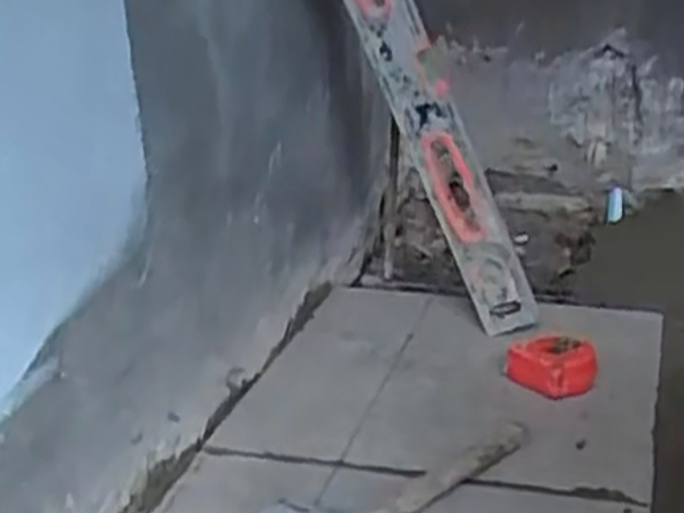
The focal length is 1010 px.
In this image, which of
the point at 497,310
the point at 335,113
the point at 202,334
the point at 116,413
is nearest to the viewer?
the point at 116,413

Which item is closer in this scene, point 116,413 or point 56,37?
point 56,37

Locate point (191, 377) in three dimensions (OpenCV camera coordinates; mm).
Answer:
(-131, 106, 889)

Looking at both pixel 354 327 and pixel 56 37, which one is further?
pixel 354 327

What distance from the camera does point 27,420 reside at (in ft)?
2.20

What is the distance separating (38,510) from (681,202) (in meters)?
1.08

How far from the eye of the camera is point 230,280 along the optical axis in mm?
984

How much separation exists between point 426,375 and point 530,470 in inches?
8.18

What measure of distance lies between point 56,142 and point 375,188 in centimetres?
71.9

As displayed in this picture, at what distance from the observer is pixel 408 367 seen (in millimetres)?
1001

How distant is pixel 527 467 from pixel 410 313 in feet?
1.11

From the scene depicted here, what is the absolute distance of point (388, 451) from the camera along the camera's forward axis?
921mm

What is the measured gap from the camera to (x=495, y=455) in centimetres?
83.2

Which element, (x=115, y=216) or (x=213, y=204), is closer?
(x=115, y=216)

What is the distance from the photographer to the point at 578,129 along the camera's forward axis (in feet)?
4.80

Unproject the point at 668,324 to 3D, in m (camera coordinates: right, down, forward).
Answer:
(0.373, 0.077, 1.131)

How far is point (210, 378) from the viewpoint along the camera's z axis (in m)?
0.93

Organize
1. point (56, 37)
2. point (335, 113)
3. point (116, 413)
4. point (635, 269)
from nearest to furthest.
point (56, 37), point (116, 413), point (335, 113), point (635, 269)

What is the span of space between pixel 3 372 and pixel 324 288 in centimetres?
59.8

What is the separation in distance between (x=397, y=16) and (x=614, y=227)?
0.60 metres

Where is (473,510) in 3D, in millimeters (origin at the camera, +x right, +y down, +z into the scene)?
(105, 203, 790)

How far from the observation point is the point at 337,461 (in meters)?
0.87

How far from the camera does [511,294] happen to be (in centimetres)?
105.9
